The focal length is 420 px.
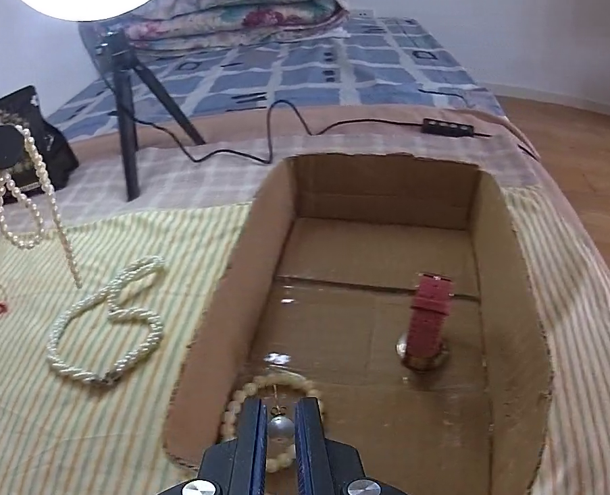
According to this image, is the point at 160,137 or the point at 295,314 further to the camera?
the point at 160,137

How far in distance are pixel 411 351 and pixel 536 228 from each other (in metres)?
0.21

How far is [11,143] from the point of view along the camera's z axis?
134 millimetres

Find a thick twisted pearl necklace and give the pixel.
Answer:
(107,327)

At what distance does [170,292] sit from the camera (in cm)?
31.7

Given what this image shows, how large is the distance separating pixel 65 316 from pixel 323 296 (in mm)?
212

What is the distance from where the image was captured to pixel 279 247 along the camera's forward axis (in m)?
0.33

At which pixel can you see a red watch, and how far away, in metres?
(427,320), 0.211 metres

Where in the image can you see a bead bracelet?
(245,394)

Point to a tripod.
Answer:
(120, 77)

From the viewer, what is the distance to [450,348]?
25.1 centimetres

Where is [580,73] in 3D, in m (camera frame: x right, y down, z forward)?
(1.198, -0.799, 1.411)

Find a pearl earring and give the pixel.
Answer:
(280, 429)

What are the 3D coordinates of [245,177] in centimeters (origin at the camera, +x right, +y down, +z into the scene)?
(-6.4, -7.8, 45.1)

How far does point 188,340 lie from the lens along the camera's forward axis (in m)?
0.28

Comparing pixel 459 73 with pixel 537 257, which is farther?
pixel 459 73

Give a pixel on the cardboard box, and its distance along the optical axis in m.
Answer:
(525, 286), 0.213 m

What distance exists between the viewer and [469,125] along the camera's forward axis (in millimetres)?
504

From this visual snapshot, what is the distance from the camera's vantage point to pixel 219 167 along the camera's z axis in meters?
0.47

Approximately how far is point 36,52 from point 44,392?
3.187 ft

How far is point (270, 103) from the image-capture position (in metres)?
0.67

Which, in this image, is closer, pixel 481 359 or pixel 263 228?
pixel 481 359

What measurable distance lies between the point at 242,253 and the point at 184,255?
0.11m
